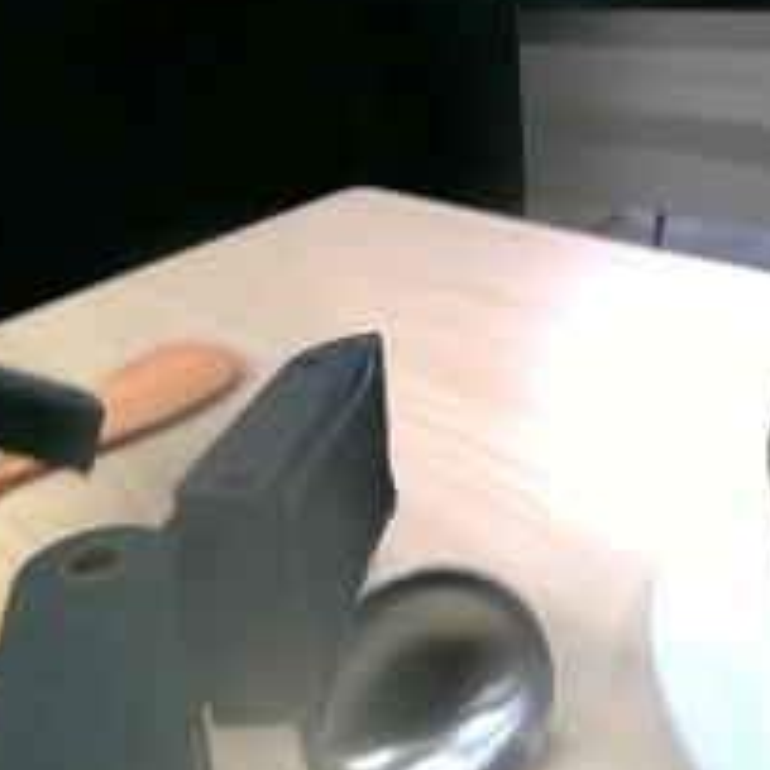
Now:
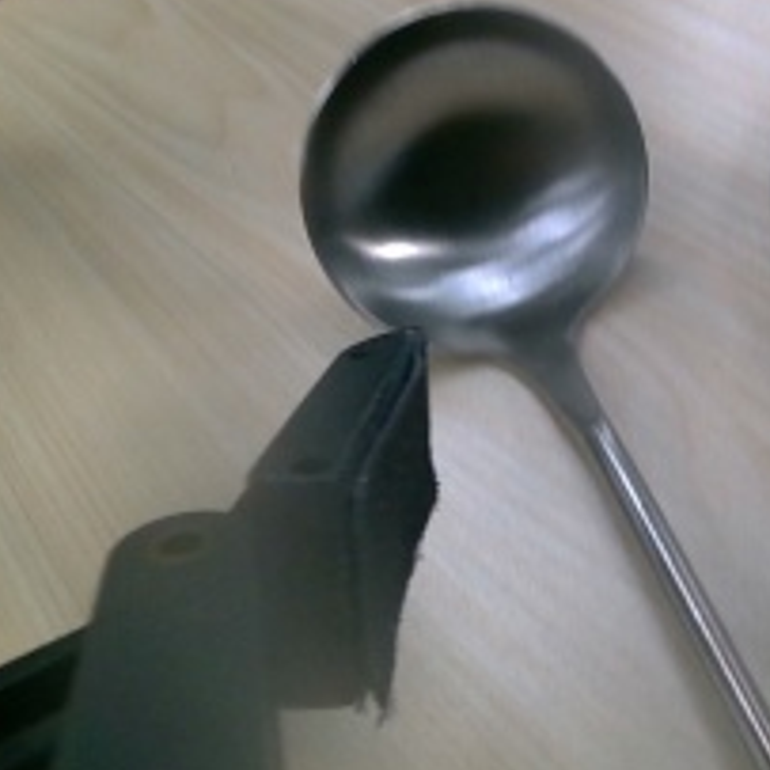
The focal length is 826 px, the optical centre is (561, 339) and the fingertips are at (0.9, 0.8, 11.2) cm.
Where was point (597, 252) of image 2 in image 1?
[516, 742]
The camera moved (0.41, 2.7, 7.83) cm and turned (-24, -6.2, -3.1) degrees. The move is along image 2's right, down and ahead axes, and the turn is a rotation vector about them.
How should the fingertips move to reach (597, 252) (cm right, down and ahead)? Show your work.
Match in image 1: (516, 742)
Lens distortion: small
Corrected for the turn = (516, 742) rotated by (24, 6.2, 3.1) degrees = (596, 367)
Shift in y = 367 - 252 = 115 px
Pixels from centre = 367 - 339 = 28 px
Depth = (focal length · move down - pixels from centre · move ahead) / shift = (826 · 2.7 - 28 · 7.83) / 115 = (2230.2 - 219.24) / 115 = 2010.96 / 115 = 17.5 cm
Right of the camera = (x - centre x) · depth / focal length = (597 - 561) · 17.5 / 826 = 0.8 cm
Down from the camera = (y - centre y) · depth / focal length = (252 - 339) · 17.5 / 826 = -1.8 cm
Offset = (right, down, depth) - fingertips = (0.8, -1.8, 17.5) - (0.9, 0.8, 11.2) = (-0.1, -2.6, 6.3) cm
Between the fingers? no
